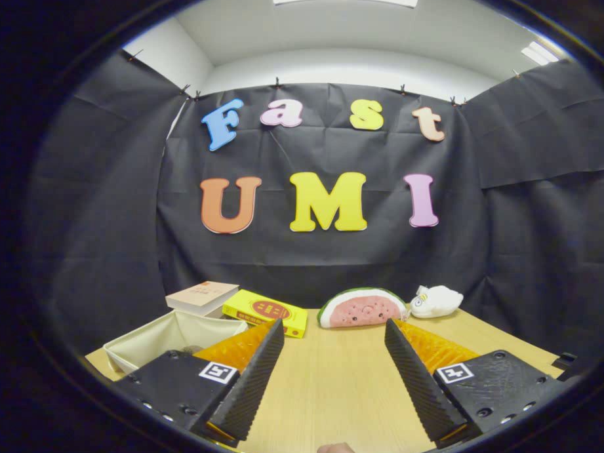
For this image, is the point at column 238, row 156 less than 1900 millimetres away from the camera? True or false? True.
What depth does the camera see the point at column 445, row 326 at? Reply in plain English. Estimated at 483 millimetres.
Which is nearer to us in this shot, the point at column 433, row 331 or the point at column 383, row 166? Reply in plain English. Pretty sure it's the point at column 433, row 331.
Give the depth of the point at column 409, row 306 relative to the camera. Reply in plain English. The point at column 409, row 306 sits about 671 millimetres away.
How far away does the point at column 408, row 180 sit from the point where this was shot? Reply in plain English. The camera is 925 millimetres from the point at column 408, row 180.
